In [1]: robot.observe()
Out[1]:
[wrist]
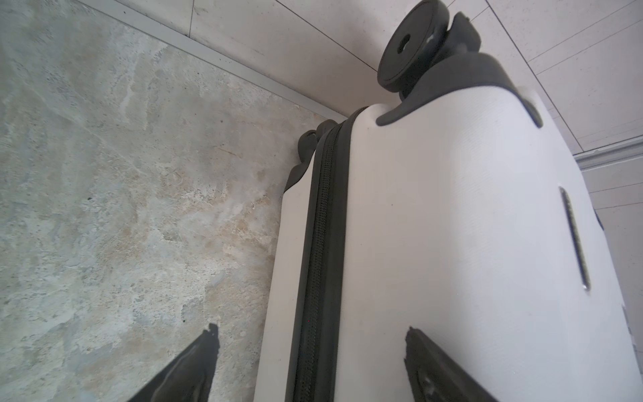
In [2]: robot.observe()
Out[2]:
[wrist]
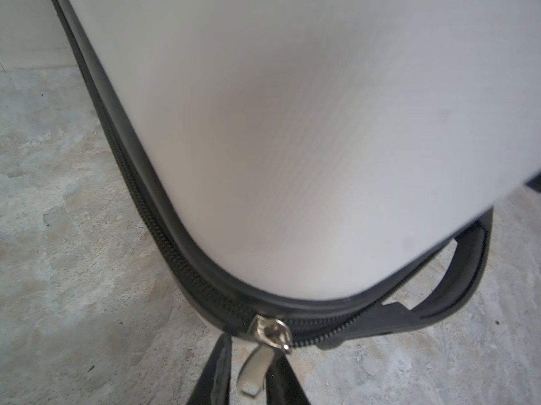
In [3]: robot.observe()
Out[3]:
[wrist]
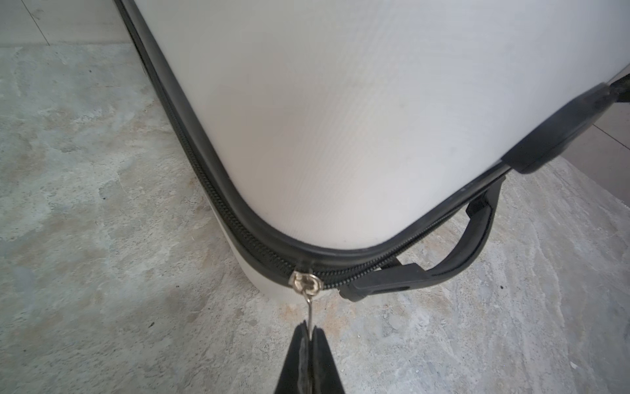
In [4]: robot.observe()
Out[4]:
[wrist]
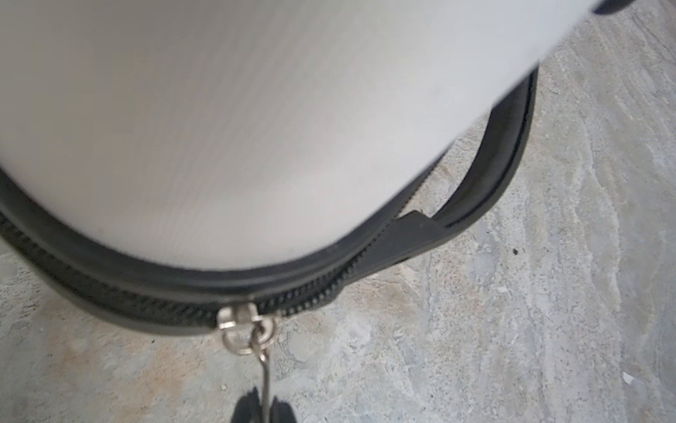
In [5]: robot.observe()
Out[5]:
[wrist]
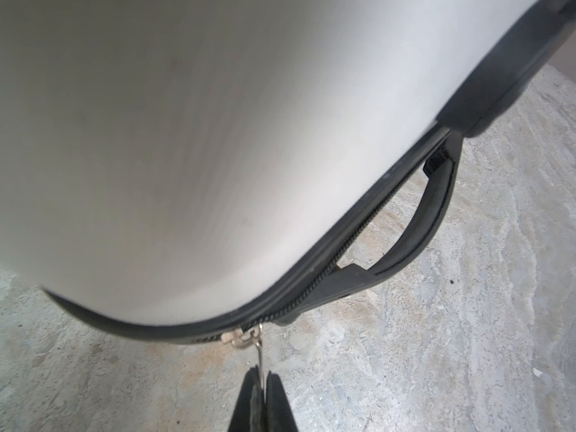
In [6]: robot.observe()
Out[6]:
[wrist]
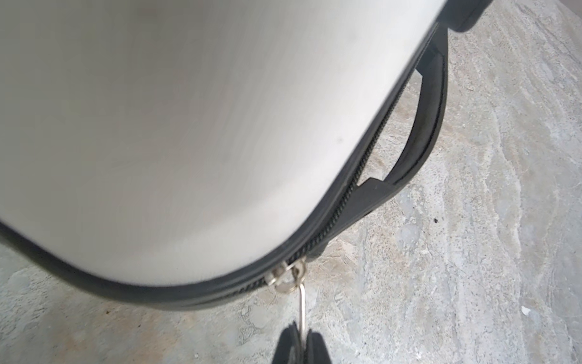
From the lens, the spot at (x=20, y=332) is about 170 mm away.
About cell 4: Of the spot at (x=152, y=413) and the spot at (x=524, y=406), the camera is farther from the spot at (x=524, y=406).
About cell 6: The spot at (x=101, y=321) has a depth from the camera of 178 mm.
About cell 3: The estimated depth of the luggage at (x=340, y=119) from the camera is 51 mm.
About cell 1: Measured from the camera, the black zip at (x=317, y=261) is 151 mm away.
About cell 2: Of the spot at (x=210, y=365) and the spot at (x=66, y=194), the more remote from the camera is the spot at (x=66, y=194).
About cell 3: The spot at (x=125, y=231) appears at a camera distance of 191 mm.
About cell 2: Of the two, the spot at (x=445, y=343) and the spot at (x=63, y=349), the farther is the spot at (x=445, y=343).
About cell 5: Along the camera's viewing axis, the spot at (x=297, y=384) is 173 mm out.
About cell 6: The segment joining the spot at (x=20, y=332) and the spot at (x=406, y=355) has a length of 213 mm.
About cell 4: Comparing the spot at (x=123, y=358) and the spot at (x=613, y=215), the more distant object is the spot at (x=613, y=215).
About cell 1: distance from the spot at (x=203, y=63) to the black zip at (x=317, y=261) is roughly 247 mm
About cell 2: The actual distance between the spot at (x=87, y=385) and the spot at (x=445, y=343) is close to 274 mm.
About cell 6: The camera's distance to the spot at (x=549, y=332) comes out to 229 mm.
